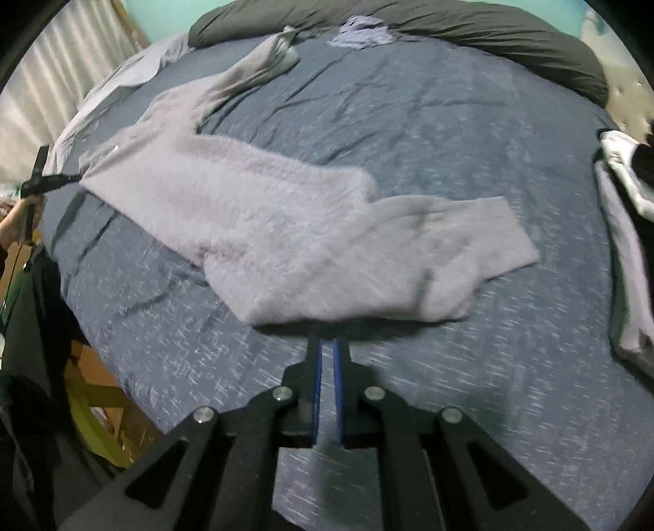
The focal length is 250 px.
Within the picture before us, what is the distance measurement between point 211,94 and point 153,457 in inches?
22.17

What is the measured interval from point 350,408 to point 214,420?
4.4cm

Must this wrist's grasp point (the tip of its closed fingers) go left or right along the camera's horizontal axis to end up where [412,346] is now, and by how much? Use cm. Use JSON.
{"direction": "right", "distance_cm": 6.3}

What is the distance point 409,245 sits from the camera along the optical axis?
166 mm

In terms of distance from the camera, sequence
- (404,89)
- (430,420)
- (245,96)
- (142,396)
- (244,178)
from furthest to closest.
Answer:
(245,96), (404,89), (244,178), (142,396), (430,420)

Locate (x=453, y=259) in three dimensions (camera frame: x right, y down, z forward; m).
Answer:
(0.094, -0.017, 0.167)

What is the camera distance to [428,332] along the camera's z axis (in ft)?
0.581

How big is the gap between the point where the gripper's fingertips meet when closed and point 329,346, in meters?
0.057

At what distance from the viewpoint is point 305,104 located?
330 millimetres

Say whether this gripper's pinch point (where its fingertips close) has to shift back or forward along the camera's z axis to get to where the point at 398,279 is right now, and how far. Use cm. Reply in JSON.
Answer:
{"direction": "forward", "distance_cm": 2.6}

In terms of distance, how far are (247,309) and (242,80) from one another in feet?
1.583

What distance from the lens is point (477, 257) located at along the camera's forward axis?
0.183 meters

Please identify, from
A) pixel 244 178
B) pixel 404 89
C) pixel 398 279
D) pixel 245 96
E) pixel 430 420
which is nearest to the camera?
pixel 430 420

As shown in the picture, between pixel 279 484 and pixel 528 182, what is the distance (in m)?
0.408

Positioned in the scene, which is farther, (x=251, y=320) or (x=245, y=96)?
(x=245, y=96)

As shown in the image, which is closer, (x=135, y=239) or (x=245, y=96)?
(x=135, y=239)

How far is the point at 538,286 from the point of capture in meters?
0.171

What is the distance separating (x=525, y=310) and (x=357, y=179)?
7.93 inches

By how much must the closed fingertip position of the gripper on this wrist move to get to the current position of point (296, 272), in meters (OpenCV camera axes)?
(-0.020, -0.043, 0.032)

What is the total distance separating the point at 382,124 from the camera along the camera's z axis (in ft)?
0.937

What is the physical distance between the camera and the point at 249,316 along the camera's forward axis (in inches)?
6.82

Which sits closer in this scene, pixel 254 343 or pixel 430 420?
pixel 430 420

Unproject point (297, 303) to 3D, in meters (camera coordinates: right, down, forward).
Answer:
(-0.018, 0.013, 0.158)

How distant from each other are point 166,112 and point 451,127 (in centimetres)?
58.3

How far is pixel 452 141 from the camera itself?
0.850ft

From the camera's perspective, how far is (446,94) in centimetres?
30.9

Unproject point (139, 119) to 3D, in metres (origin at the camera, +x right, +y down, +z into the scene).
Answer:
(-0.514, -0.452, 0.437)
